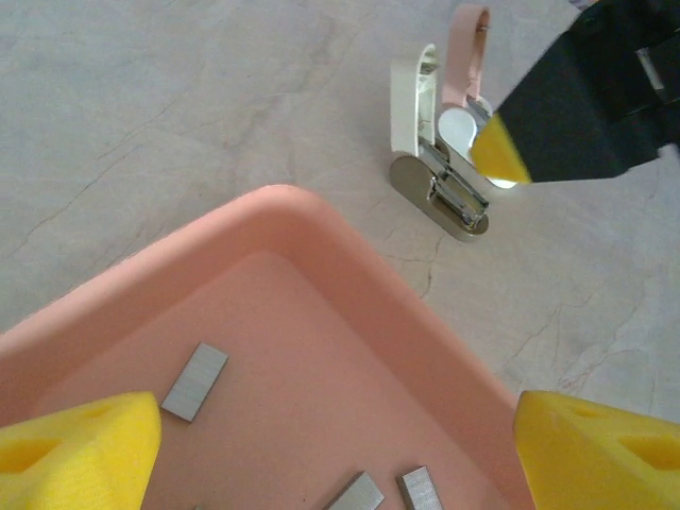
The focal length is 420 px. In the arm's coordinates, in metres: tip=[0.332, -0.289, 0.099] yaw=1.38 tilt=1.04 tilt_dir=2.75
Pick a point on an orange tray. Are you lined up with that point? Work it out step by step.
Orange tray: pixel (345, 379)
Where the gripper would land, going straight down: (270, 453)
Offset right in the image: about 0.031 m
Offset up in the image: about 0.029 m
Image right, in the arm's axes = (cos(yaw), sin(yaw)) = (cos(1.38), sin(1.38)) = (0.190, 0.982)
Image up, in the arm's axes = (-sin(yaw), cos(yaw)) = (-0.982, 0.190)
Move = offset right * image right + offset up * image up = 0.031 * (0.190, 0.982) + 0.029 * (-0.982, 0.190) = (-0.023, 0.036) m
Target = tip + move = (0.332, -0.289) + (-0.023, 0.036) = (0.309, -0.253) m
Distance to move = sqrt((-0.023)^2 + 0.036^2) = 0.043 m
Lined up (within 0.02 m)? 0.043 >= 0.02, so no
